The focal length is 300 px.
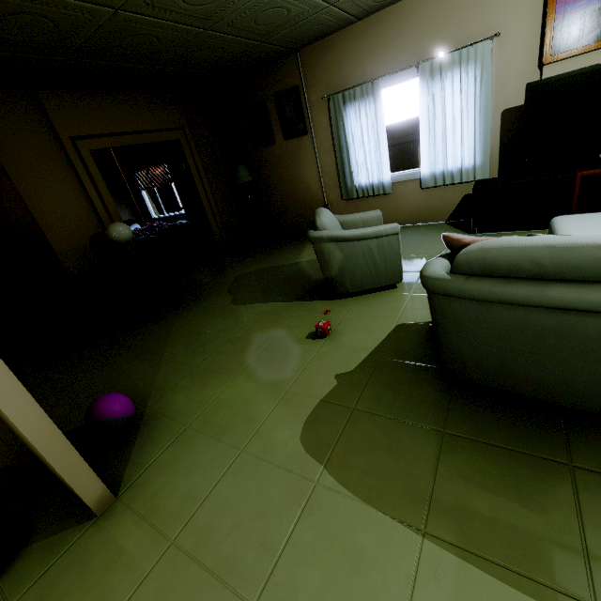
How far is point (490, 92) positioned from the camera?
3.67 meters

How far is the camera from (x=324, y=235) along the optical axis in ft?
9.13

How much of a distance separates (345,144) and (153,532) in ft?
16.8

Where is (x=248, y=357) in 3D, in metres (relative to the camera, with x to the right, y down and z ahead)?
(-0.45, 0.49, 2.60)

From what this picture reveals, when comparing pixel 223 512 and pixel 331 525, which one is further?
pixel 223 512

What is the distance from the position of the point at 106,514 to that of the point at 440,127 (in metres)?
5.20

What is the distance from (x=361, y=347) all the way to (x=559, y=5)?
4020mm

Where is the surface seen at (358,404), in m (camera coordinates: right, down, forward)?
(0.36, 0.64, 1.86)

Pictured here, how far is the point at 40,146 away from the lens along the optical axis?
3559 millimetres

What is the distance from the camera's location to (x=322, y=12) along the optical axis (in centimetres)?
347

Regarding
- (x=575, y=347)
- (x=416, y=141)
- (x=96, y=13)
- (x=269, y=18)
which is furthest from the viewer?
(x=416, y=141)

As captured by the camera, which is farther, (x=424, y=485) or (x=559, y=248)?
(x=424, y=485)

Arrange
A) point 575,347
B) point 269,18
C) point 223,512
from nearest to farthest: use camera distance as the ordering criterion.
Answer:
point 575,347 < point 223,512 < point 269,18

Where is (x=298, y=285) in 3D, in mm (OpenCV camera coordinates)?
(-29, -181, 3746)

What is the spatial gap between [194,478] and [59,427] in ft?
4.77

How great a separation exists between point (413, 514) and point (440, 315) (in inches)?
36.5

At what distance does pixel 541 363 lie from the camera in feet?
4.58

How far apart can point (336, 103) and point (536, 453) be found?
16.2ft

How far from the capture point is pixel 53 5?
7.23 feet

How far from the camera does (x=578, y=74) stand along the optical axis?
2.88 m

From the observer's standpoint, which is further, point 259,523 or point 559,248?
point 259,523

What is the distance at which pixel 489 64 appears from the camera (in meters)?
3.55

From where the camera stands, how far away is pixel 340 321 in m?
2.76
